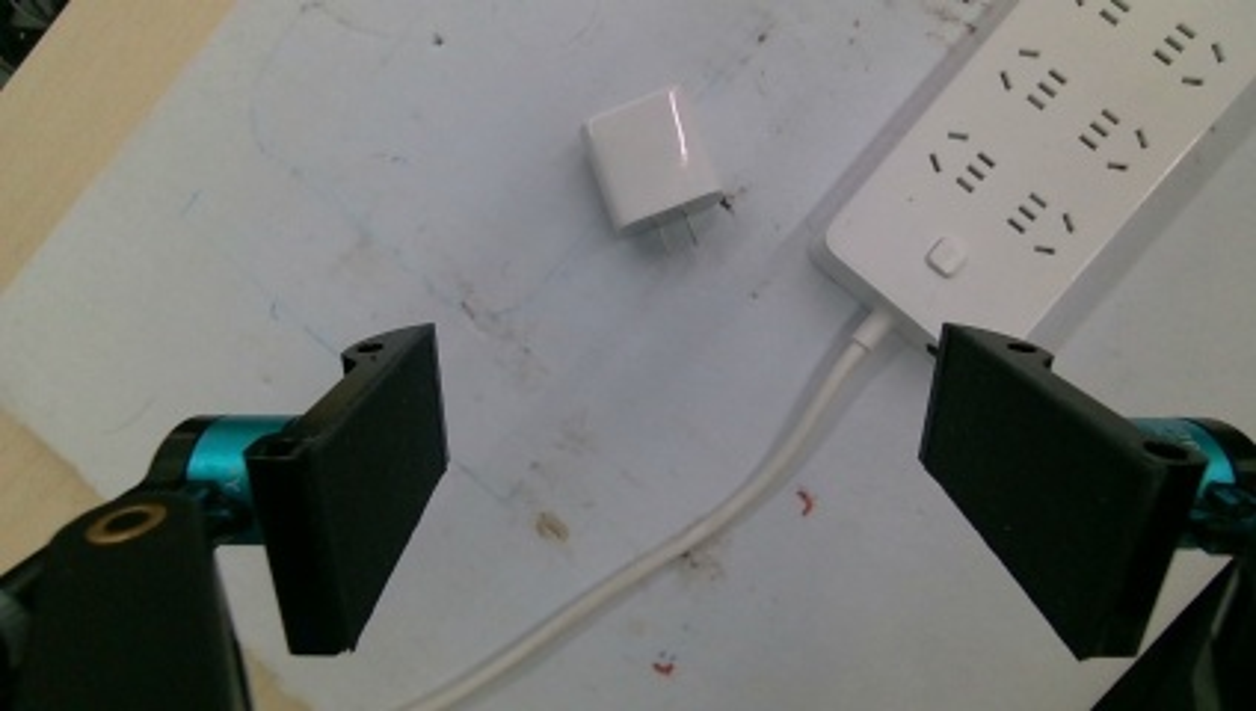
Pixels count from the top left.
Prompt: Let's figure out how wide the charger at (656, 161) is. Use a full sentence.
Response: A grasp on the charger at (656, 161) requires a jaw opening of about 1.8 in.

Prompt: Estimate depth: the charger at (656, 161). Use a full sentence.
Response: The charger at (656, 161) appears at a camera distance of 10.2 in.

